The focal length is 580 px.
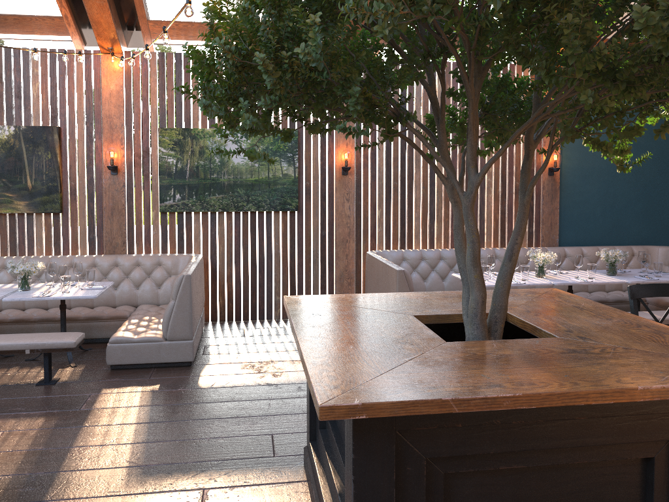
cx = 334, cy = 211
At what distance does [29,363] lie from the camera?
5.41 metres

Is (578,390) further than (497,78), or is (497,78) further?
(497,78)

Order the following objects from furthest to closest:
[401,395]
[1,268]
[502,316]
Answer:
[1,268], [502,316], [401,395]

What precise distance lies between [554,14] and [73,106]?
617 cm

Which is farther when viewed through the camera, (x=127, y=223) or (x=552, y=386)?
(x=127, y=223)

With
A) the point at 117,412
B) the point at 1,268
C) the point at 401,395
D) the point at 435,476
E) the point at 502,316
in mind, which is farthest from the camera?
the point at 1,268

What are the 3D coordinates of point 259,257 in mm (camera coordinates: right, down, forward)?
(-926, 563, 7094)

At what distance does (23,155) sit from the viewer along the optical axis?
21.6 ft

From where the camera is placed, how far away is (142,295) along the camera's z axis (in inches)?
259

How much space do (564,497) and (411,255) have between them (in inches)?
197

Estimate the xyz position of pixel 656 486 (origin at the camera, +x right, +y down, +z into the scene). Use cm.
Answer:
(122, 104, 219)

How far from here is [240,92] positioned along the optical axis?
2.60 metres

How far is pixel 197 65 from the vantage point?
260cm

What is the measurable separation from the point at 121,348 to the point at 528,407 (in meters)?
4.23

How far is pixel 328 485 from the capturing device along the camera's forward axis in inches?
110

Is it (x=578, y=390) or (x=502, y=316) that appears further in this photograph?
(x=502, y=316)

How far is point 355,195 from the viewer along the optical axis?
727cm

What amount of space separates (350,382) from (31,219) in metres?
5.92

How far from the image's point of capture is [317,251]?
7.20 meters

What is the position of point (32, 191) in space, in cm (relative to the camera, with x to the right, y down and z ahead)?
(-344, -24, 660)

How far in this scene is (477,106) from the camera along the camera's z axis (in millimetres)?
2557

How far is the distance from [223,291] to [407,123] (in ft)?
16.2

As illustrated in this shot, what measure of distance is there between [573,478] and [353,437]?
2.99 feet
